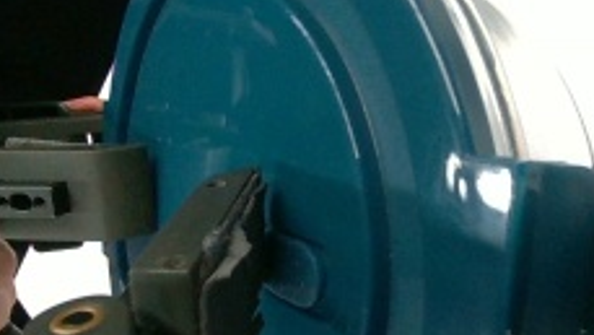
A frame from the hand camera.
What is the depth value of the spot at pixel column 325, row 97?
Its depth is about 8.6 centimeters.
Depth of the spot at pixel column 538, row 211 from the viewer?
The camera is 6.0 centimeters from the spot at pixel column 538, row 211.
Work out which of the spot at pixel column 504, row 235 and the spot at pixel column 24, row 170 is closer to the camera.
It's the spot at pixel column 504, row 235.
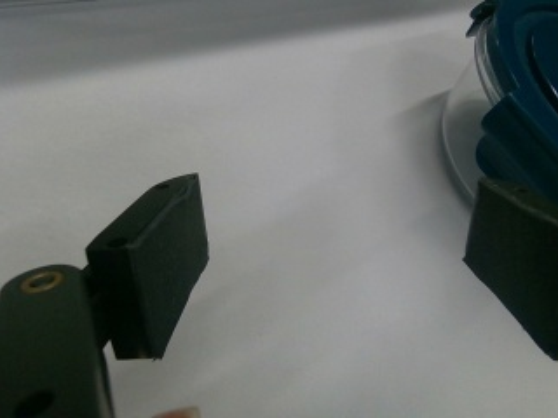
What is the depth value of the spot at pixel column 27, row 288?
Its depth is about 7.1 centimeters.
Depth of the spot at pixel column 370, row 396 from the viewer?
The camera is 14.0 centimeters from the spot at pixel column 370, row 396.
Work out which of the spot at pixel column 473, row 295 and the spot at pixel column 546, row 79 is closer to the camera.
It's the spot at pixel column 546, row 79.
